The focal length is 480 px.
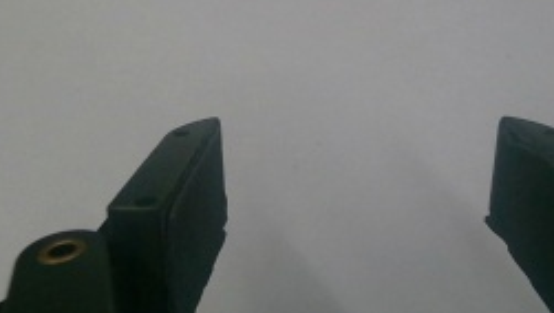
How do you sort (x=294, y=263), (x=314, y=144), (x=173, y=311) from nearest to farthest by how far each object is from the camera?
(x=173, y=311) → (x=294, y=263) → (x=314, y=144)

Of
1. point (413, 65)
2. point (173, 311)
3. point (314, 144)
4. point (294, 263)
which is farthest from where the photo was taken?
point (413, 65)

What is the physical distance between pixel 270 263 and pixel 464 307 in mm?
61

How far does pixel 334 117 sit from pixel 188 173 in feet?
0.360

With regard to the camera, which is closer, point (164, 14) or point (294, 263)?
point (294, 263)

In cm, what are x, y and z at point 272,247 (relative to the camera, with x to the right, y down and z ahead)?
(-0.1, 2.9, 15.5)

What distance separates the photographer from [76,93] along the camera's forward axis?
0.187 m

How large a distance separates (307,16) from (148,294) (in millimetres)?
167

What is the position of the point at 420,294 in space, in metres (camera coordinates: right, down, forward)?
(0.044, 0.042, 0.147)

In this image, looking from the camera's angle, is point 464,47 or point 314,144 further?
point 464,47

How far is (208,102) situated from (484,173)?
0.349ft

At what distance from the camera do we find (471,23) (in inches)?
8.45

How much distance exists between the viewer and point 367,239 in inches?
6.17

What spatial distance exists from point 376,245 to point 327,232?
1.6 centimetres

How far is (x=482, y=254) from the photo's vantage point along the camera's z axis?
0.506 ft

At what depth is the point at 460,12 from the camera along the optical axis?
21.9 centimetres

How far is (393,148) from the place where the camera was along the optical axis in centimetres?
17.6

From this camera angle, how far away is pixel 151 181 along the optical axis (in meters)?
0.077

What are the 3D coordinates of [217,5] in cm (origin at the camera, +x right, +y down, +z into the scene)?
(-2.7, -6.9, 21.7)

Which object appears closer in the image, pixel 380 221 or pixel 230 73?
pixel 380 221

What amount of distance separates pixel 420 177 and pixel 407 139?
0.016 metres

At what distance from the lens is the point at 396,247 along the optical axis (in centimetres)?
15.5

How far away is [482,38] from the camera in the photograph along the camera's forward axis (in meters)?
0.209
